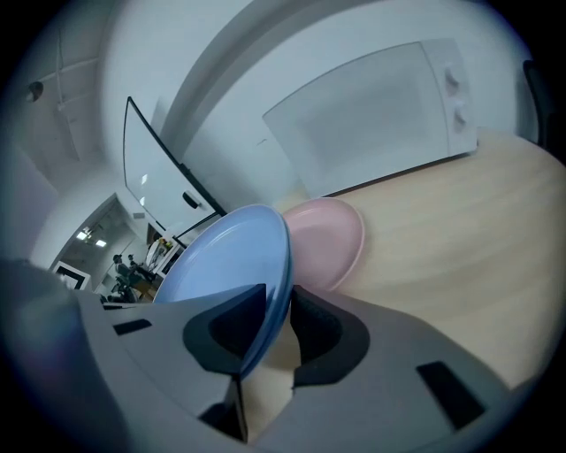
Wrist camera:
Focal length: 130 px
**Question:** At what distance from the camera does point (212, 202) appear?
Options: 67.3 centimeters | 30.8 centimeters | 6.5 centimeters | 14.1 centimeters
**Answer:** 67.3 centimeters

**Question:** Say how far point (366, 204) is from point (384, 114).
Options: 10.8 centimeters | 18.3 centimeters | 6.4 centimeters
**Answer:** 18.3 centimeters

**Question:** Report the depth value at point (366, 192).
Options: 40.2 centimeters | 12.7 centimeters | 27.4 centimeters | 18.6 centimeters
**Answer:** 27.4 centimeters

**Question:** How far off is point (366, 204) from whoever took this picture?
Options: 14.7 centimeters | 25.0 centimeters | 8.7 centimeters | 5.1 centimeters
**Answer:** 25.0 centimeters

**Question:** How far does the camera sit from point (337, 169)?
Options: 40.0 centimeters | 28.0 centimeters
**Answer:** 28.0 centimeters

